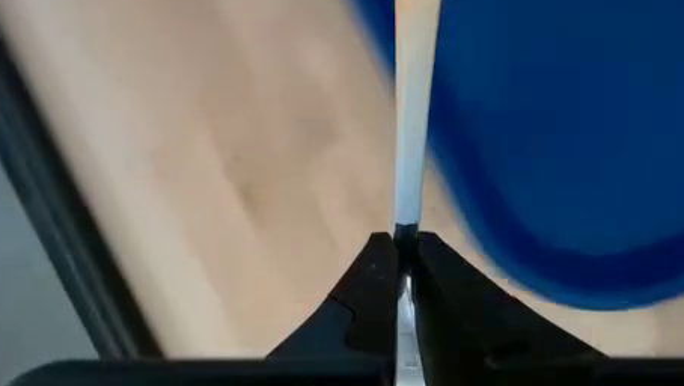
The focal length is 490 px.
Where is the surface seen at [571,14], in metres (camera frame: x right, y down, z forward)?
(0.103, -0.080, 0.210)

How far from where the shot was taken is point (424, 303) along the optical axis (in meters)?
0.092

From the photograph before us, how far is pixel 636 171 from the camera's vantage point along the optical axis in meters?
0.215

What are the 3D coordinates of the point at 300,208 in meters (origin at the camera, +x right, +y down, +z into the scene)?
(-0.023, 0.009, 0.281)

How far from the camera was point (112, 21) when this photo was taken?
11.64 inches

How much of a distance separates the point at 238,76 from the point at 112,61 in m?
0.088

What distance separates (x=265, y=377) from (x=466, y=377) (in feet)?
0.139

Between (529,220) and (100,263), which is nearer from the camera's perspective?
(529,220)

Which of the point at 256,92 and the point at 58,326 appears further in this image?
the point at 58,326

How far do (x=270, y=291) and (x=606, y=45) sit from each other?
22.4 centimetres

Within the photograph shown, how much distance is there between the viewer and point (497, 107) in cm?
23.1

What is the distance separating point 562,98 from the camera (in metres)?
0.220

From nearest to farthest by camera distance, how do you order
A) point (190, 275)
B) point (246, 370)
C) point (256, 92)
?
1. point (246, 370)
2. point (256, 92)
3. point (190, 275)

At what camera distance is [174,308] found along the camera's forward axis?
33.1cm

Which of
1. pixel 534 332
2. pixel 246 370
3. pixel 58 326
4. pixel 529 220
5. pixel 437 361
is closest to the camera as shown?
pixel 246 370

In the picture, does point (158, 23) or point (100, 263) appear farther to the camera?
point (100, 263)

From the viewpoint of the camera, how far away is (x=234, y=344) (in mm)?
320

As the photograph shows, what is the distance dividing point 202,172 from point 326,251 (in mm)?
90

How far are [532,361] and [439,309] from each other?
0.029 metres

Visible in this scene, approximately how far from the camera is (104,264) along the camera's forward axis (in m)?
0.334

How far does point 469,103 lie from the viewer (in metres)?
0.234

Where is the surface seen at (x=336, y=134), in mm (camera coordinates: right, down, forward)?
(-3, -32, 264)

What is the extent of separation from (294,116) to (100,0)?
0.143 meters
